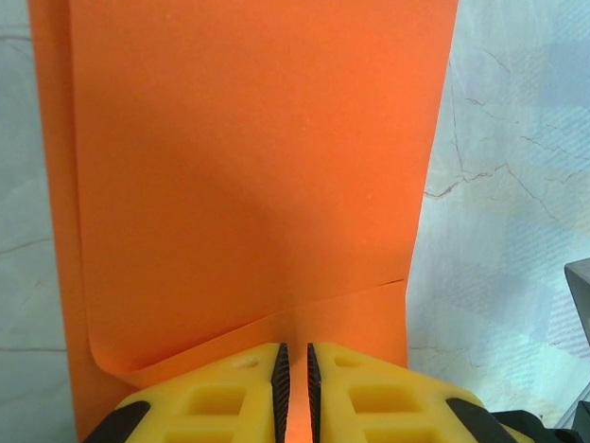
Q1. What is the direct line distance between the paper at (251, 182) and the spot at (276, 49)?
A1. roughly 2.7 centimeters

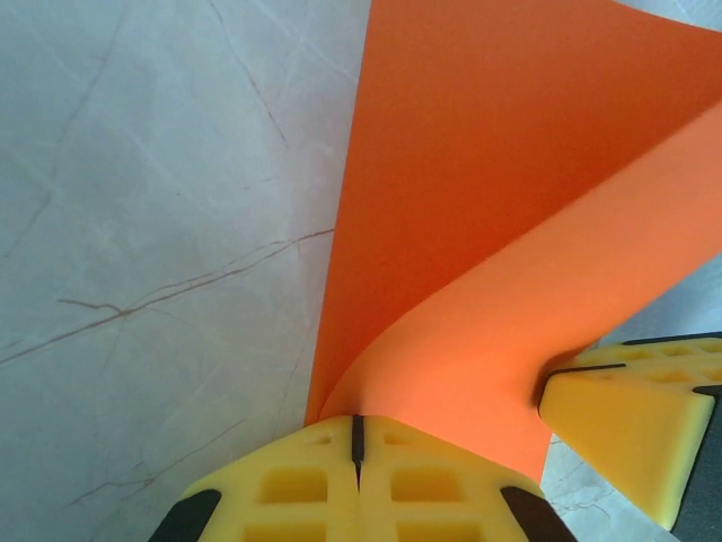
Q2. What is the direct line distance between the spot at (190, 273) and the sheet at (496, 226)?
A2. roughly 6.4 centimeters

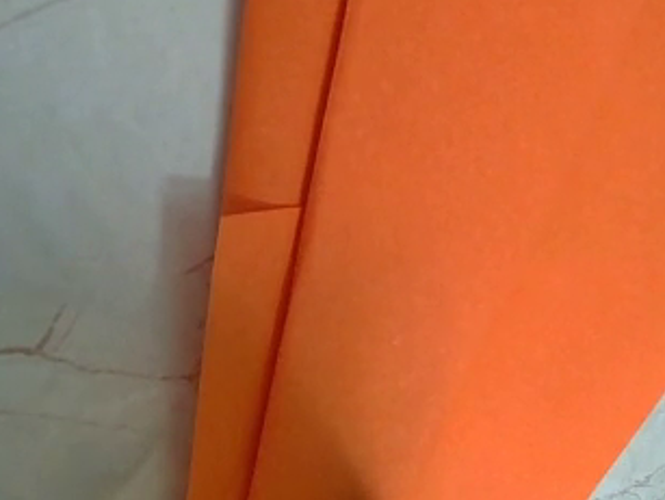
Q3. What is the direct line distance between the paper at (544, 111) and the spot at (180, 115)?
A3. roughly 4.4 centimeters

